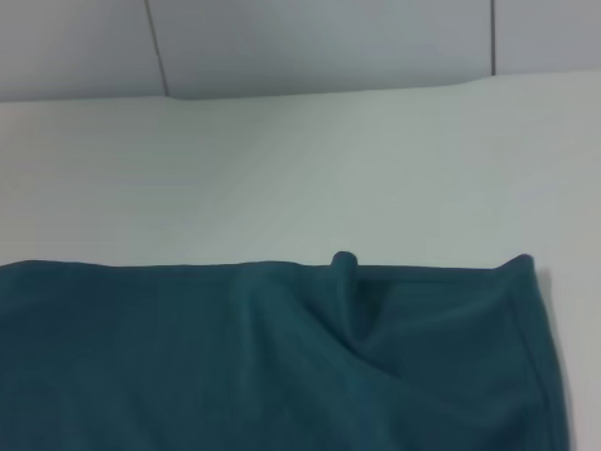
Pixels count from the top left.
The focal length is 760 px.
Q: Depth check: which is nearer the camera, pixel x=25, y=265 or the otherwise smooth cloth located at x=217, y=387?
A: the otherwise smooth cloth located at x=217, y=387
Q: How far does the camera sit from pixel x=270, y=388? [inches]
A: 16.8 inches
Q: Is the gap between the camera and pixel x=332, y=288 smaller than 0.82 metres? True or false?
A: true
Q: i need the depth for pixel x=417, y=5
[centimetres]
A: 79.5 centimetres
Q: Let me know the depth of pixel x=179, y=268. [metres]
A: 0.555 metres
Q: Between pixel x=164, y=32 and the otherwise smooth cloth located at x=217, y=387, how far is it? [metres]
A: 0.564 metres
